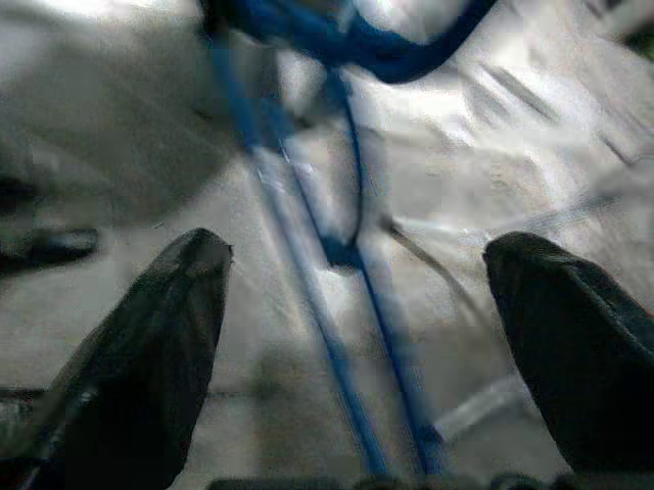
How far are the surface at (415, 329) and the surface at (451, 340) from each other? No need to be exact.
96 millimeters

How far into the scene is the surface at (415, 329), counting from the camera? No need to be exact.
914 millimeters

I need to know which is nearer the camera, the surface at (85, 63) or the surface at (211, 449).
the surface at (211, 449)

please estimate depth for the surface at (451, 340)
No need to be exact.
939 millimeters

